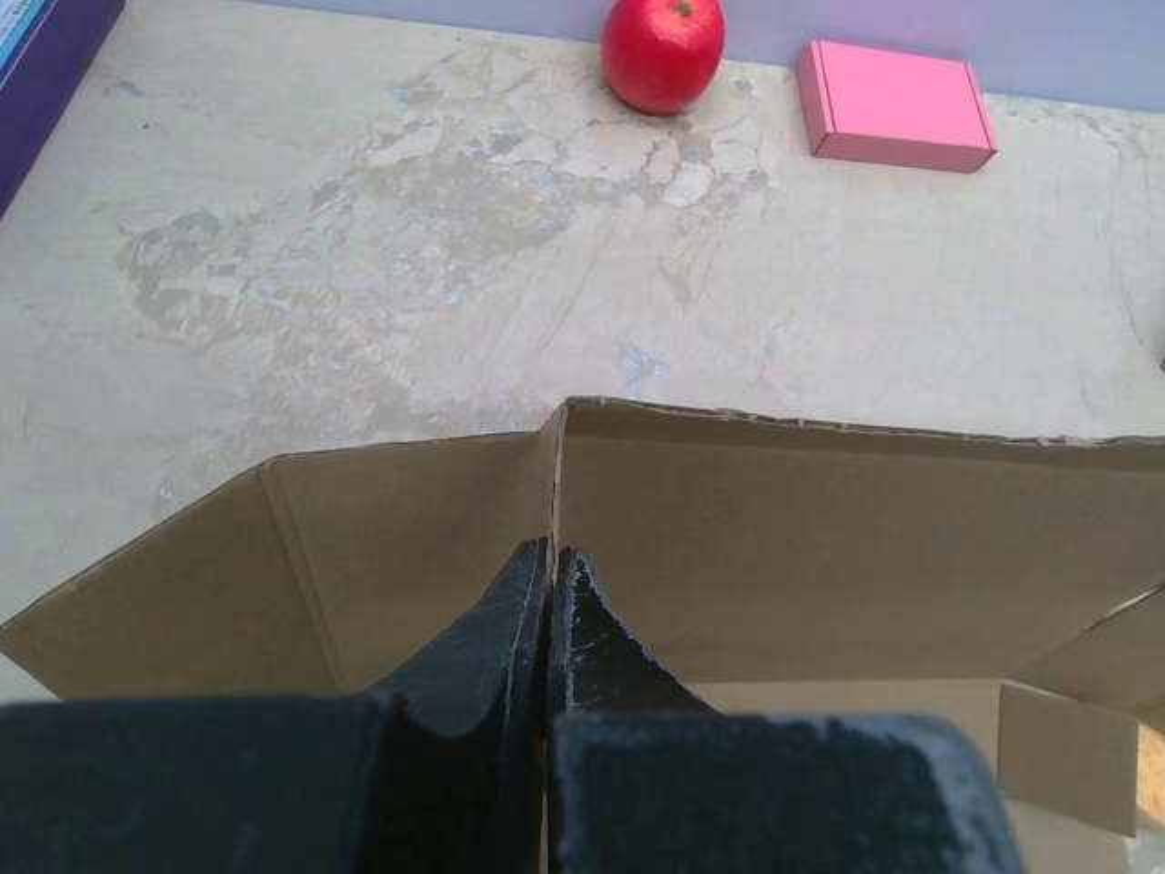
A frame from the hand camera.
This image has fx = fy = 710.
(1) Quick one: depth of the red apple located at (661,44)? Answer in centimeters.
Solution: Approx. 42.0 centimeters
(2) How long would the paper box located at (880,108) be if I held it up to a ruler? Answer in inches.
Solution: Approx. 5.3 inches
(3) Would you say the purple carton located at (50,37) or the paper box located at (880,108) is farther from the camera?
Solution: The paper box
